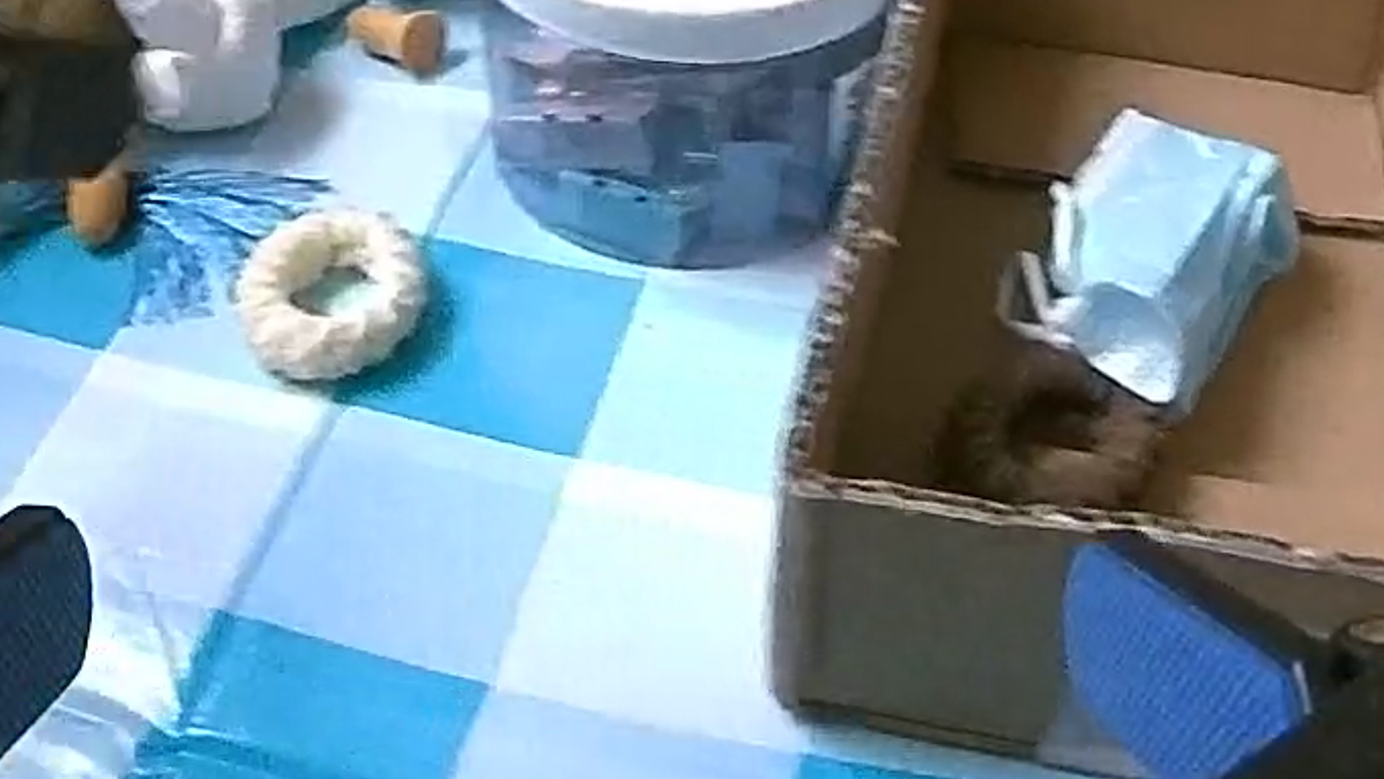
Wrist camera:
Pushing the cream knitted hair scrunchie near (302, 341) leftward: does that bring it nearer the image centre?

no

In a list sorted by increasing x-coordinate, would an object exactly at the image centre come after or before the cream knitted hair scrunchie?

after

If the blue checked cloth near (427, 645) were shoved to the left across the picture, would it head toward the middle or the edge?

the edge

